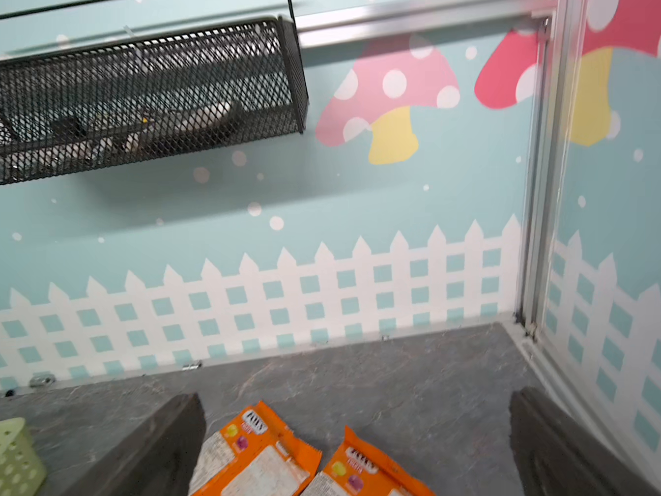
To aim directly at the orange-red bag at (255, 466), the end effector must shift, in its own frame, down.
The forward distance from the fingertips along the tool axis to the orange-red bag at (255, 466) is 15.8 centimetres.
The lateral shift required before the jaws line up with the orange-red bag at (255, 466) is 11.3 centimetres left.
